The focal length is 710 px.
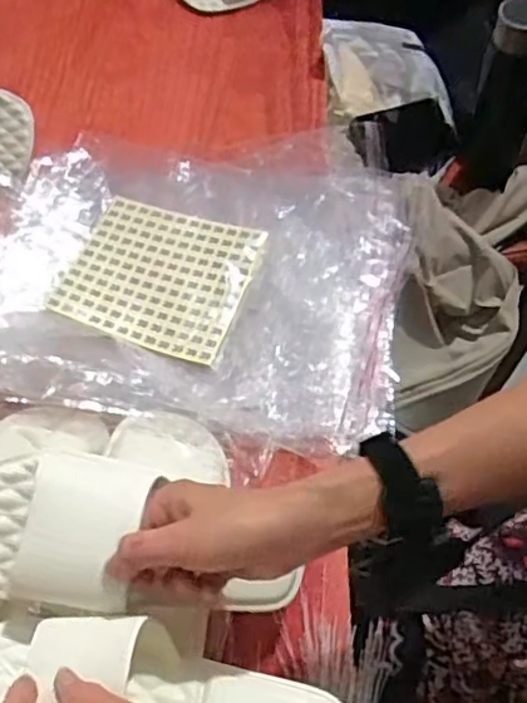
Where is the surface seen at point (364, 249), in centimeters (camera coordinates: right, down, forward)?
(9.7, -9.8, 69.2)

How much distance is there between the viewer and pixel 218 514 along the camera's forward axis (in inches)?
15.98

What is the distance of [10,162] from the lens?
771 mm

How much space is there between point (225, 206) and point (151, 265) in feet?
0.326

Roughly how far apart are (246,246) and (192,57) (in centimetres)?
31.9

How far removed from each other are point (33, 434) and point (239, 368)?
0.615ft

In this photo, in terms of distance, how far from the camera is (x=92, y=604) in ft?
1.409

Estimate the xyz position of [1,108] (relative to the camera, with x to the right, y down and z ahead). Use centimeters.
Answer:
(-28.2, -26.1, 77.7)

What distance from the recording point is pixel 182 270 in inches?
27.89

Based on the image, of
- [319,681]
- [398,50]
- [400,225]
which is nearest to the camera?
[319,681]

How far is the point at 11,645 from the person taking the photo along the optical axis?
44.7 cm

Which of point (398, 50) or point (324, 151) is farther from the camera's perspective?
point (398, 50)

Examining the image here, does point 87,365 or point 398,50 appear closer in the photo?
point 87,365

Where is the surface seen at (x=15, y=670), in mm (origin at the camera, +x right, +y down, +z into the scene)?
(-155, 200, 437)

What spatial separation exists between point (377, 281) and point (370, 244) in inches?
1.90

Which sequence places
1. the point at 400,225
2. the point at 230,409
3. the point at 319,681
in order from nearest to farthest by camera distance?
the point at 319,681 < the point at 230,409 < the point at 400,225

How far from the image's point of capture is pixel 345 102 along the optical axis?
855 millimetres

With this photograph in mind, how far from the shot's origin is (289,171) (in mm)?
725

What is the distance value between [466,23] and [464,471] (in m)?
0.777

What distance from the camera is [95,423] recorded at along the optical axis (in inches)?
24.51

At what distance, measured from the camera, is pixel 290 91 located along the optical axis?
84.2cm

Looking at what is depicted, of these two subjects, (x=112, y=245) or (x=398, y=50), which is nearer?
(x=112, y=245)

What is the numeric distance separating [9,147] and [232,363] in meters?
0.358
